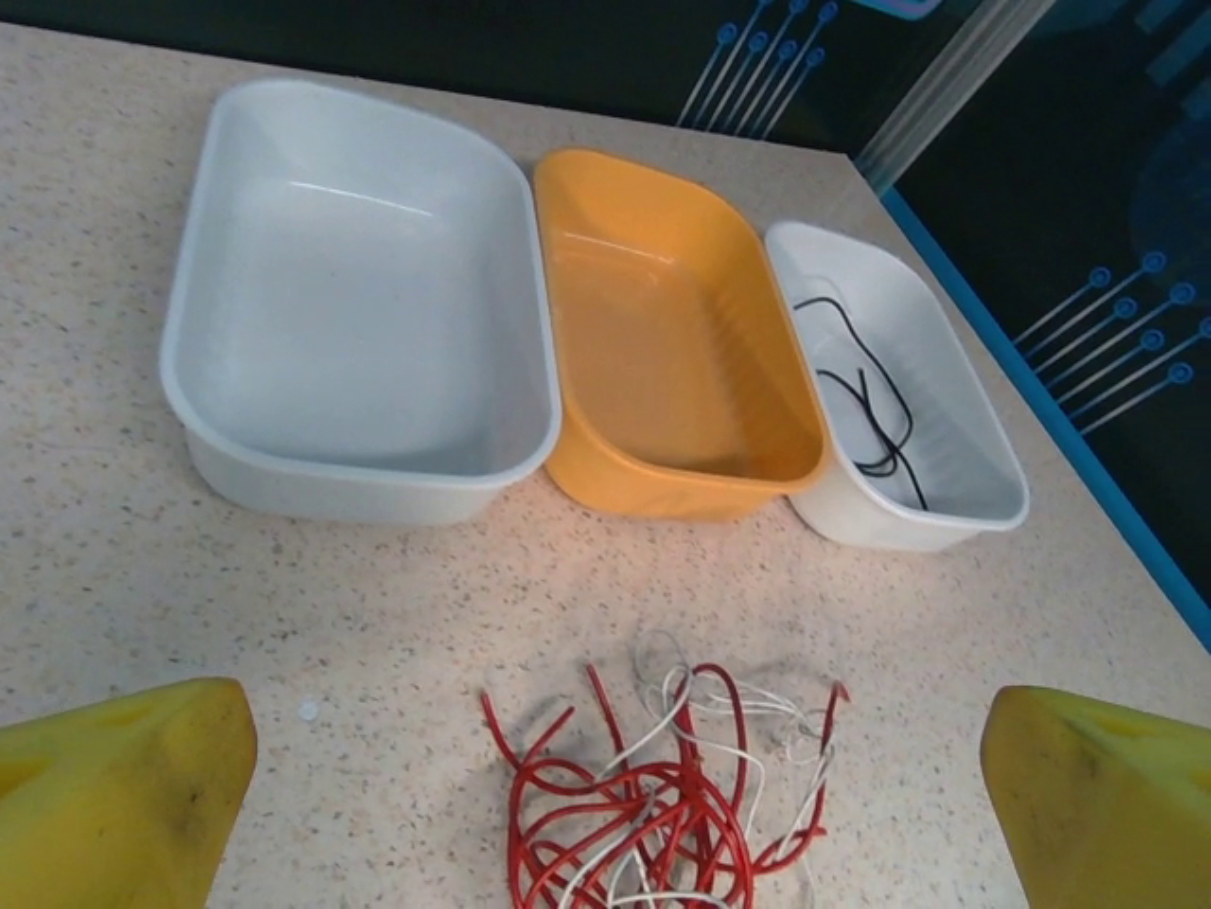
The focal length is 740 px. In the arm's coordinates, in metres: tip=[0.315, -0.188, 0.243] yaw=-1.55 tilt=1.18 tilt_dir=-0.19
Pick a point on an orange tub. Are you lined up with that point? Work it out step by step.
Orange tub: pixel (691, 408)
Spot straight below the gripper: (334, 907)
Gap right in the image ≈ 0.156 m
Gap up in the image ≈ 0.282 m
Image right, in the arm's axes = (cos(yaw), sin(yaw)) = (cos(-1.55), sin(-1.55)) = (0.021, -1.000)
Image up, in the arm's axes = (-sin(yaw), cos(yaw)) = (1.000, 0.021)
Move = gap right × image right + gap up × image up = 0.156 × (0.021, -1.000) + 0.282 × (1.000, 0.021) = (0.285, -0.150) m
Goal = tip + move = (0.315, -0.188) + (0.285, -0.150) = (0.600, -0.338) m
Distance to move = √(0.285² + (-0.150)²) = 0.322 m
Lined up (within 0.02 m)? 0.322 ≥ 0.02, so no
